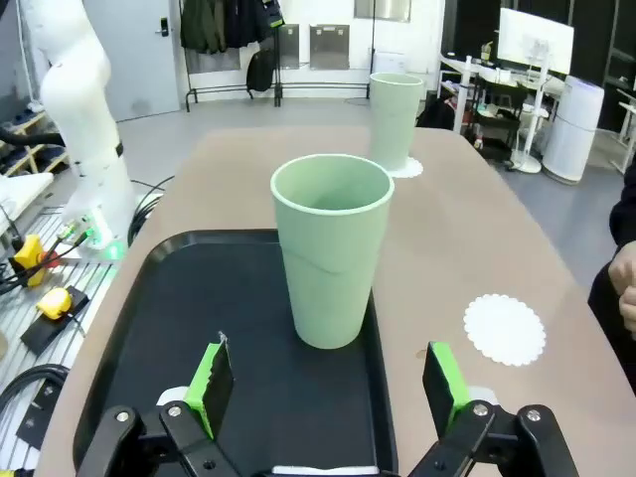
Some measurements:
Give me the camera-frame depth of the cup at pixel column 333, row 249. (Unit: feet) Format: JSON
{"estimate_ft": 0.8}
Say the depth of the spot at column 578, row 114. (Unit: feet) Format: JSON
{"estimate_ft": 6.9}
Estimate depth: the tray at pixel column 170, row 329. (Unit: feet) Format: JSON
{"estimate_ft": 1.1}
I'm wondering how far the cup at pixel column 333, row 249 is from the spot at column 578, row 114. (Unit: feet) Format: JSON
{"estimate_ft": 9.6}
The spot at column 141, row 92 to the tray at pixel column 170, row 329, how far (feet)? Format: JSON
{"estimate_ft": 13.3}
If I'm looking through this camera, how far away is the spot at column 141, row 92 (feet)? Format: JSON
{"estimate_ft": 11.3}
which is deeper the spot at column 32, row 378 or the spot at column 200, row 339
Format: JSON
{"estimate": "spot at column 32, row 378"}
